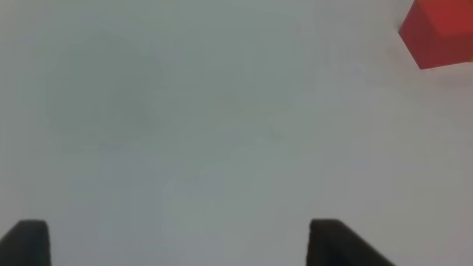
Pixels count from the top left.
Q1. how far forward along the gripper's pointing direction is the red block at (441, 28) relative to the finger tips
A. 31.3 centimetres
B. 51.8 centimetres
C. 19.0 centimetres
D. 11.5 centimetres
A1. A. 31.3 centimetres

Q2. Tell me the sideways offset of the red block at (441, 28) relative to the end effector.
A. right by 19.6 centimetres
B. left by 19.6 centimetres
A2. A. right by 19.6 centimetres

